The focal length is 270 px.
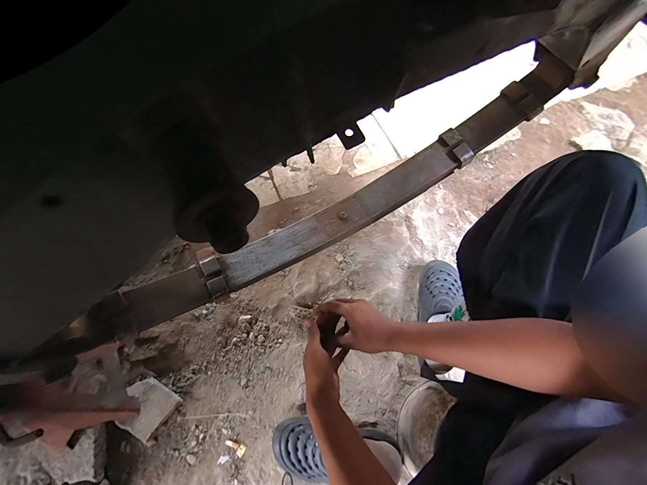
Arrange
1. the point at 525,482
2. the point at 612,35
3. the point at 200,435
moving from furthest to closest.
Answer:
the point at 200,435, the point at 612,35, the point at 525,482

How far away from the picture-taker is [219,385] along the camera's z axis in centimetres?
64.5

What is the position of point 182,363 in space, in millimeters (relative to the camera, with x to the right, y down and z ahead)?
(-335, 286, 649)

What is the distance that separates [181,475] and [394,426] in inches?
18.69

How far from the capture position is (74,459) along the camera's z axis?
1.823ft

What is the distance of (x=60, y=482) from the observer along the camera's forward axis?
1.849 ft

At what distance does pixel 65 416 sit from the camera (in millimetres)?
499

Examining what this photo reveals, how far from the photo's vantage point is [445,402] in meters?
0.540

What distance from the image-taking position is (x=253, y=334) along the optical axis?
67.0 centimetres

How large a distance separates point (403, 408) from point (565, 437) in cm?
39.6

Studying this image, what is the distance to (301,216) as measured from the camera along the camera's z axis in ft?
2.606

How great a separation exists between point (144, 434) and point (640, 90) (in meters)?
1.902

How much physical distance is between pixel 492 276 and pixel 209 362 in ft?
2.068

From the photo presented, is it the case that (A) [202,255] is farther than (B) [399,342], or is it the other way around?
(A) [202,255]

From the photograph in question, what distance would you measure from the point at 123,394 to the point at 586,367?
31.58 inches

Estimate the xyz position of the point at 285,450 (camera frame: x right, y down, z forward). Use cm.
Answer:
(-7.8, 42.5, 56.0)

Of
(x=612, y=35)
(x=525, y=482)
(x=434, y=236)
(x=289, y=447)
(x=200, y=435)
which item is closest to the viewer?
(x=525, y=482)

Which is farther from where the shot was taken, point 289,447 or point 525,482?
point 289,447

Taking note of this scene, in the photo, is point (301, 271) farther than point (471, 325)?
Yes

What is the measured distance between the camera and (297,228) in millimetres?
513

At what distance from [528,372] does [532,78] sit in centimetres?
47.3

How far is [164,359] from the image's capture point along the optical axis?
0.646 meters

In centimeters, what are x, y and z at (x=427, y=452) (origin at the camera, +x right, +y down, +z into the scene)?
(19.0, 38.5, 50.2)
